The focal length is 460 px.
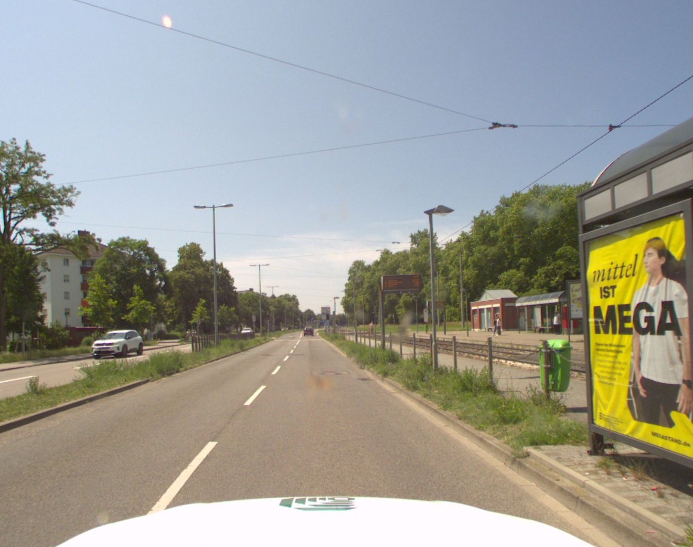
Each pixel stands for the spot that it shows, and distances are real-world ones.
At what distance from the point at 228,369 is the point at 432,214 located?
9989 millimetres

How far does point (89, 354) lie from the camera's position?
31.9m

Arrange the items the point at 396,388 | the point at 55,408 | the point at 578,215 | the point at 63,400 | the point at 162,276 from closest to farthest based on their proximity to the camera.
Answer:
the point at 578,215
the point at 55,408
the point at 63,400
the point at 396,388
the point at 162,276

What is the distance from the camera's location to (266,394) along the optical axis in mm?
10454

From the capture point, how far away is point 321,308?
7678cm

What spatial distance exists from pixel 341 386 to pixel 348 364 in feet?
22.3

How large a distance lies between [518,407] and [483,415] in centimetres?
48

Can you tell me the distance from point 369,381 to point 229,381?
4.10 meters

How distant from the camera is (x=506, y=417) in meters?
6.08

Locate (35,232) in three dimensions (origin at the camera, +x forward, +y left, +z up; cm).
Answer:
(3421, 2396, 309)

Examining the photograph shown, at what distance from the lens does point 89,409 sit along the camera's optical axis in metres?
8.30

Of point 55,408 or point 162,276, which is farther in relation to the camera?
point 162,276

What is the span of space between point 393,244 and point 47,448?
21.2 meters

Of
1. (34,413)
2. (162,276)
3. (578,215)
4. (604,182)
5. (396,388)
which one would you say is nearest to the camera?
(604,182)

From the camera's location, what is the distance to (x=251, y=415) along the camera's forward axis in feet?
25.6

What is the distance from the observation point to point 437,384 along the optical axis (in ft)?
31.8

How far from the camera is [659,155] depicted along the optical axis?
3746 millimetres

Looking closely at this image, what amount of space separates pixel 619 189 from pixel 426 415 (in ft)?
15.8

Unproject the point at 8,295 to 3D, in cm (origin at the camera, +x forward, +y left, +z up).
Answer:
(3006, 2328, -150)

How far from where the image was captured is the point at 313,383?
12705mm

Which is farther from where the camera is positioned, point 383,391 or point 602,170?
point 383,391

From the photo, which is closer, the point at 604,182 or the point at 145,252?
the point at 604,182

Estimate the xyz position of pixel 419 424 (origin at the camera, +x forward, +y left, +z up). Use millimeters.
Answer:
(6978, -1090, -2288)
